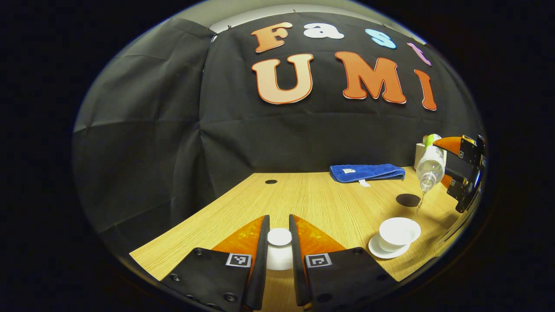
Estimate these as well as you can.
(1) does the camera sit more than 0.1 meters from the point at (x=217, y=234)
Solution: Yes.
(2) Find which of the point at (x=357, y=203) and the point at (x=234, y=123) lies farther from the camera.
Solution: The farther one is the point at (x=234, y=123).
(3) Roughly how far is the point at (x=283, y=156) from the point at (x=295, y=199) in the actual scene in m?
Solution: The distance is about 0.330 meters.
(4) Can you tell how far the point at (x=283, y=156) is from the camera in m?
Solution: Depth: 0.723 meters.
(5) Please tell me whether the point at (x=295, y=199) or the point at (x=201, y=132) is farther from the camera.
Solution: The point at (x=201, y=132).
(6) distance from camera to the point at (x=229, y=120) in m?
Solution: That's 0.678 meters.
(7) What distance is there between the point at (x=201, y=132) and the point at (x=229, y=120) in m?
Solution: It's about 0.170 meters.
